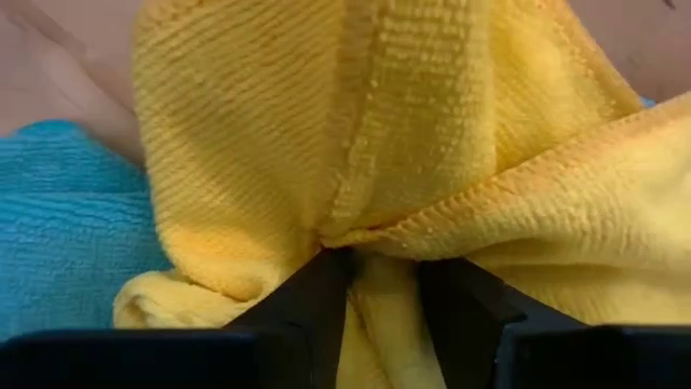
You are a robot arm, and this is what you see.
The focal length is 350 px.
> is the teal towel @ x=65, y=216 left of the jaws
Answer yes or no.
Yes
